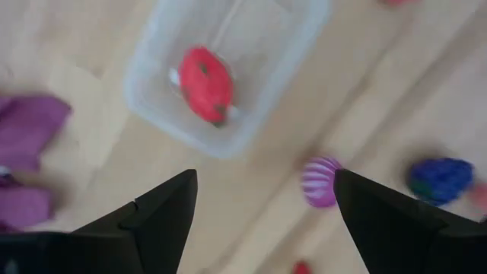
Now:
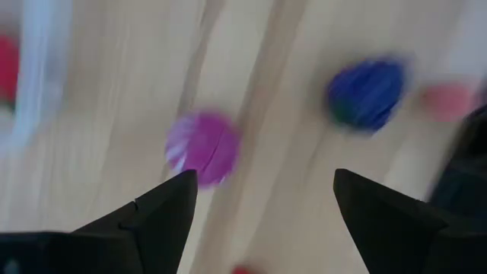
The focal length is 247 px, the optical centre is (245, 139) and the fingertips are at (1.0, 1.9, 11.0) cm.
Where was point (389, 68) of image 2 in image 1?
[462, 167]
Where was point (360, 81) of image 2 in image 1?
[439, 171]
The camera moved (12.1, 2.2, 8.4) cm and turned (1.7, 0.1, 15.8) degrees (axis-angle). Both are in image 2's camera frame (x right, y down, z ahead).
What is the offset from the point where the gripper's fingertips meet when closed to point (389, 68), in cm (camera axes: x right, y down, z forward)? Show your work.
Same point in image 1: (462, 167)
Lens distortion: small
With the camera's turn undone = (462, 167) rotated by (-1.7, -0.1, -15.8) degrees = (462, 114)
Disparity in x = 462 - 389 = 73 px
Pixels from centre = 462 - 245 = 217 px
Depth = (focal length × move right - pixels from centre × move ahead) / disparity = (247 × 12.1 - 217 × 8.4) / 73 = (2988.7 - 1822.8) / 73 = 1165.9 / 73 = 16.0 cm
Right of the camera = (x - centre x) × depth / focal length = (389 - 245) × 16.0 / 247 = 9.3 cm
Down from the camera = (y - centre y) × depth / focal length = (68 - 139) × 16.0 / 247 = -4.6 cm
From the fingertips = (right, down, depth) - fingertips = (9.3, -4.6, 16.0) - (1.0, 1.9, 11.0) = (8.3, -6.5, 5.0) cm
Between the fingers? no
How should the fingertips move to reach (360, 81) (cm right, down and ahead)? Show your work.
Same point in image 1: (439, 171)
Lens distortion: small
With the camera's turn undone = (439, 171) rotated by (-1.7, -0.1, -15.8) degrees = (441, 124)
Disparity in x = 441 - 360 = 81 px
Pixels from centre = 441 - 245 = 196 px
Depth = (focal length × move right - pixels from centre × move ahead) / disparity = (247 × 12.1 - 196 × 8.4) / 81 = (2988.7 - 1646.4) / 81 = 1342.3 / 81 = 16.6 cm
Right of the camera = (x - centre x) × depth / focal length = (360 - 245) × 16.6 / 247 = 7.7 cm
Down from the camera = (y - centre y) × depth / focal length = (81 - 139) × 16.6 / 247 = -3.9 cm
From the fingertips = (right, down, depth) - fingertips = (7.7, -3.9, 16.6) - (1.0, 1.9, 11.0) = (6.7, -5.8, 5.6) cm
Between the fingers? no
